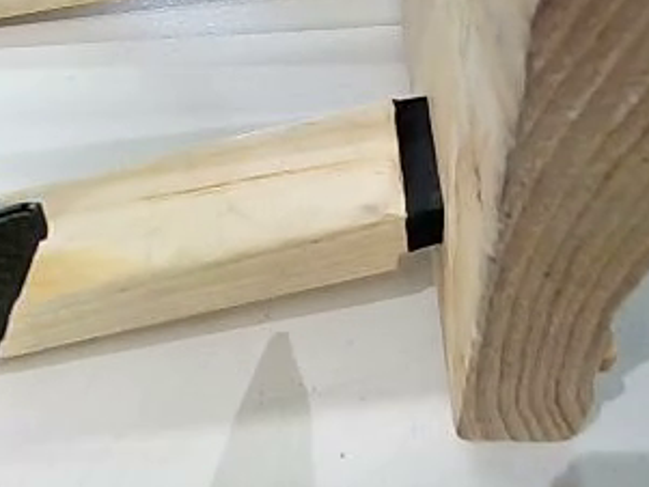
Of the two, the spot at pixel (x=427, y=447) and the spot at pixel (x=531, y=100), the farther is the spot at pixel (x=427, y=447).
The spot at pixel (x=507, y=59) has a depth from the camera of 63 millimeters.
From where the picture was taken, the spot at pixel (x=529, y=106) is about 62 millimeters away.
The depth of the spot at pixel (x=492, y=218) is 77 millimeters.
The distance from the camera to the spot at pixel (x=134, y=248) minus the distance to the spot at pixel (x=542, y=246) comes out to 62 millimeters.
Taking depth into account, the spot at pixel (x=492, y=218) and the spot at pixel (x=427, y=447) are 68 millimeters apart.
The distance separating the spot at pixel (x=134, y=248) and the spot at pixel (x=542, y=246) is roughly 91 millimeters.
